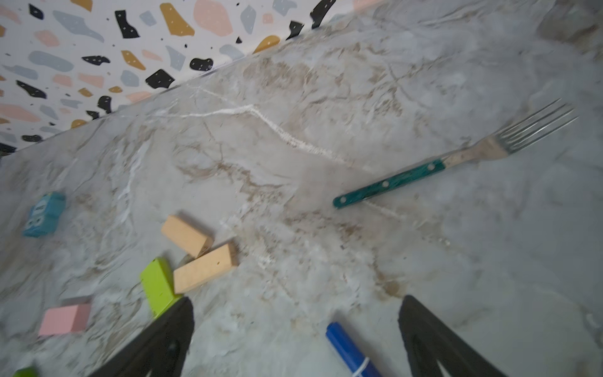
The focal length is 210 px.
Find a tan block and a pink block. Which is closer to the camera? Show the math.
Tan block: pixel (212, 264), depth: about 24.1 cm
Pink block: pixel (63, 319), depth: about 27.2 cm
Depths: 24.1 < 27.2
Answer: tan block
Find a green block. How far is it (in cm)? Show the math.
Position in the image: (155, 276)
Opposite edges: (145, 292), (172, 280)
Span in the image = sqrt((172 - 145)^2 + (292 - 280)^2) = 30 px
Real span: about 3.5 cm
Distance from the camera = focal length * real span / span in the image = 210 * 3.5 / 30 = 24.5 cm
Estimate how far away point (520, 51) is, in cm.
24.0
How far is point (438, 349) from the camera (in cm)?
6.9
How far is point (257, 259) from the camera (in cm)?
24.2
